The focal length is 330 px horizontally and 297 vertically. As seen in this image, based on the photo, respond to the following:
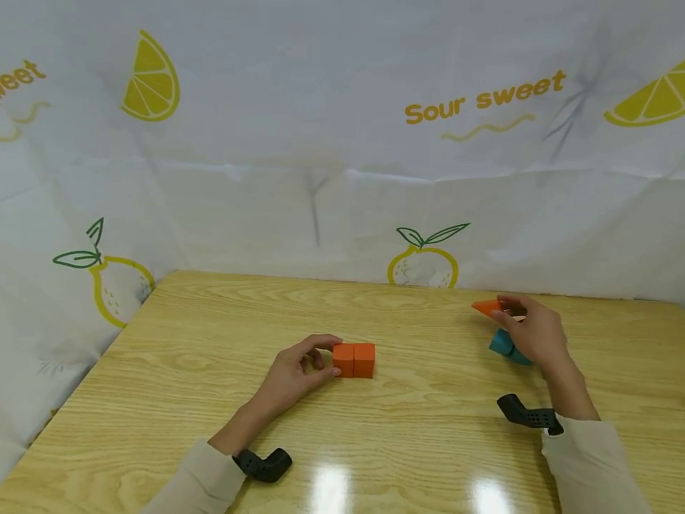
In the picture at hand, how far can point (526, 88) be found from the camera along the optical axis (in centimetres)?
35.7

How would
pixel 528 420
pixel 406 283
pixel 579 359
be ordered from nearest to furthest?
pixel 528 420, pixel 579 359, pixel 406 283

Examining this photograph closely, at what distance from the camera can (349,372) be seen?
0.491 metres

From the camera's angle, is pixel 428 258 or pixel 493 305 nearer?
pixel 493 305

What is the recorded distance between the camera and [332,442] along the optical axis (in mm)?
436

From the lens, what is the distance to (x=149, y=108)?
0.443 meters

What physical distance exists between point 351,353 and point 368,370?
0.044 metres

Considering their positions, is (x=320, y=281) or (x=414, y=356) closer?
(x=414, y=356)

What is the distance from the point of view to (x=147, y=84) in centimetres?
42.1

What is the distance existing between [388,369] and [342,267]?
0.742ft

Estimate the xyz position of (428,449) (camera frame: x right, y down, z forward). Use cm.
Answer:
(11.1, 27.3, 42.4)

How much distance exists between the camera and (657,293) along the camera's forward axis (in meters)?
0.583

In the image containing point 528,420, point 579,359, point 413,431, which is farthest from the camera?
point 579,359

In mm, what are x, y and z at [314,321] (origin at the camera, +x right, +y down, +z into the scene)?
(-49, 127, 592)

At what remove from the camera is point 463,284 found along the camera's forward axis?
0.642 m

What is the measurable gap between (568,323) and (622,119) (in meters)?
0.359

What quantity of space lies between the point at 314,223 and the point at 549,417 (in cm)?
43.4

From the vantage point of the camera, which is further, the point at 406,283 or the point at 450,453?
the point at 406,283

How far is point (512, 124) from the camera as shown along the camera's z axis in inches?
15.15

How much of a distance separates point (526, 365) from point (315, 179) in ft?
1.484

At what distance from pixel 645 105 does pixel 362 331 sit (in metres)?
0.503

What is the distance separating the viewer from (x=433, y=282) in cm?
64.8

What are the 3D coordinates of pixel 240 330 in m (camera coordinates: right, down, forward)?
(-0.176, 0.140, 0.581)
